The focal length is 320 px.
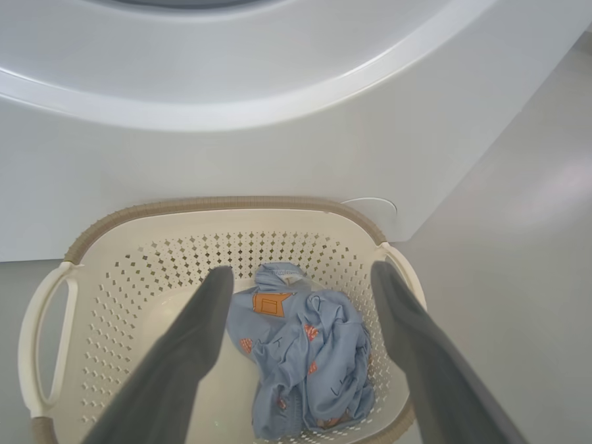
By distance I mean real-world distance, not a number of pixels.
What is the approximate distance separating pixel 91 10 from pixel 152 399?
0.791 ft

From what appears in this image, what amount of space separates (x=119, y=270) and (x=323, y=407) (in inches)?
9.58

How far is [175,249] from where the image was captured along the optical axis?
36.6cm

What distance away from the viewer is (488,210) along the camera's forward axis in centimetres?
60.4

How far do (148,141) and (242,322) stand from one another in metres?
0.218

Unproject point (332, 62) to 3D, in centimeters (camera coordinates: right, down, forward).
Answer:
(2.8, -12.3, 25.7)

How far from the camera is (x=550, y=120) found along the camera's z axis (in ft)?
2.769

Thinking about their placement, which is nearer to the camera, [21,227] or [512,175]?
[21,227]

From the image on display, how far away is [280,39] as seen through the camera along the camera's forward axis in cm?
24.0

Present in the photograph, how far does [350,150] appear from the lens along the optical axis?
0.310 m

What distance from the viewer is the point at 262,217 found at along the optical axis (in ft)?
1.172

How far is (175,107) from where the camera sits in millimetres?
267

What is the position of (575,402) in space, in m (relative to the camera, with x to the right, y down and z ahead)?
(0.384, 0.248, 0.404)

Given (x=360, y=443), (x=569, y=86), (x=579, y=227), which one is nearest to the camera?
(x=360, y=443)

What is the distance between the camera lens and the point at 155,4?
211 mm

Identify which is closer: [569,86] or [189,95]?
[189,95]

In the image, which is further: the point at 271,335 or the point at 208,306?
the point at 271,335

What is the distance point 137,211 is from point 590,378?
2.082 ft

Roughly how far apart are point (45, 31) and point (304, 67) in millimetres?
173

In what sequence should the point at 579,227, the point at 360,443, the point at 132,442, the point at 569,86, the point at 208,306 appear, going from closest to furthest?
1. the point at 132,442
2. the point at 208,306
3. the point at 360,443
4. the point at 579,227
5. the point at 569,86

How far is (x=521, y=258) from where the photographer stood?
1.786 feet

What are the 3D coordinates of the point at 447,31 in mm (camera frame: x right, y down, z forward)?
(108, -136, 231)
